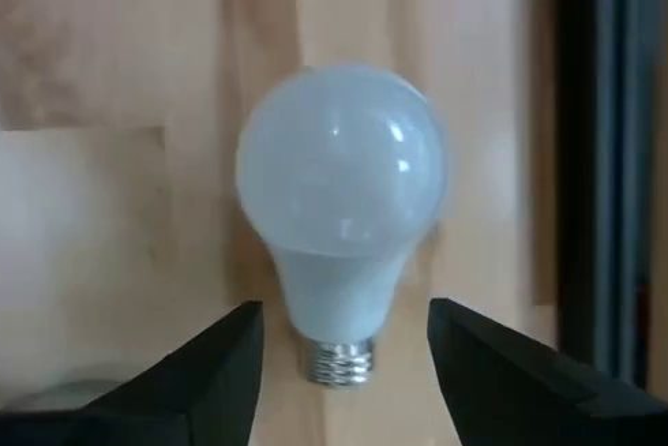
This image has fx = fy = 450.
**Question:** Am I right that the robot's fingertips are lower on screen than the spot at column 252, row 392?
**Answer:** No.

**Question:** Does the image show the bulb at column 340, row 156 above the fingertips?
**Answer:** Yes.

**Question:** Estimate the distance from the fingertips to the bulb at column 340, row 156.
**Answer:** 4.1 cm.

